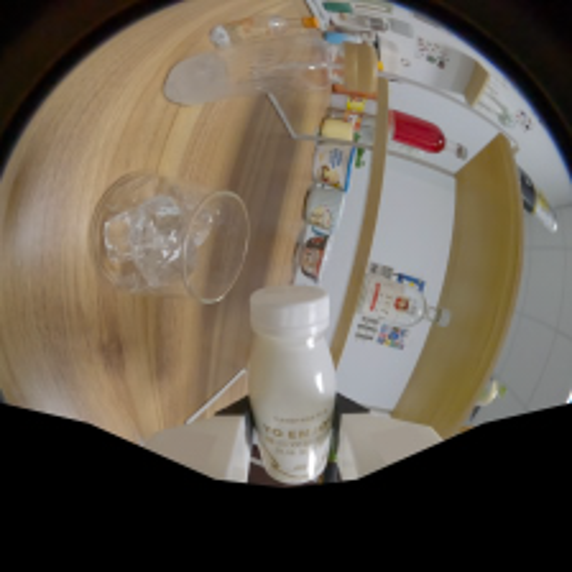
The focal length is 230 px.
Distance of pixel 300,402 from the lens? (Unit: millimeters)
93 mm
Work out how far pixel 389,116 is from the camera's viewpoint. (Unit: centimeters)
15.1 cm
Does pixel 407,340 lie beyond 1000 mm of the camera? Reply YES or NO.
YES
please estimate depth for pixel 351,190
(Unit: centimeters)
185.7 cm
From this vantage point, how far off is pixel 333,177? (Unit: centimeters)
52.6 cm
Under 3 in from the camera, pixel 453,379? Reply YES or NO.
NO
